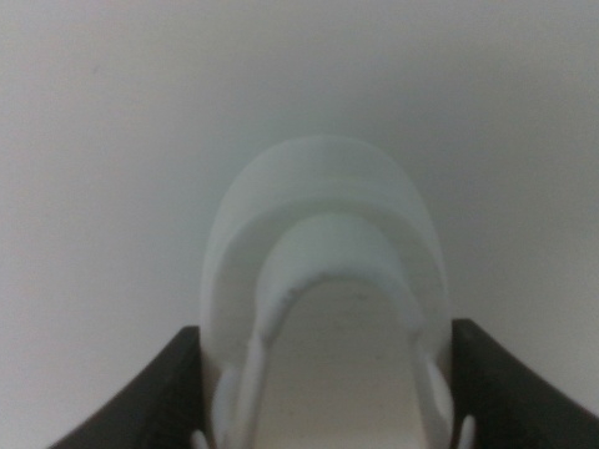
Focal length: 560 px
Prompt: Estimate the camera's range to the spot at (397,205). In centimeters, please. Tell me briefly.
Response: Measured from the camera, the spot at (397,205) is 15.6 centimeters away.

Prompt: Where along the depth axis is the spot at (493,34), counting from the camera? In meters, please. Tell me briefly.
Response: The spot at (493,34) is at a depth of 0.154 meters.

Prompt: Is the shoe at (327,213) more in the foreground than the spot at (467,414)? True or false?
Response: False.

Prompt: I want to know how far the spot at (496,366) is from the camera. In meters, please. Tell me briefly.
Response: Relative to the camera, the spot at (496,366) sits at a depth of 0.094 meters.

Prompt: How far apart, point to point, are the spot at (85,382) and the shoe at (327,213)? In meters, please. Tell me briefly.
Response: Straight-line distance, the spot at (85,382) to the shoe at (327,213): 0.089 meters.

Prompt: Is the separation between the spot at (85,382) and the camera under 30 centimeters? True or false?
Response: True.

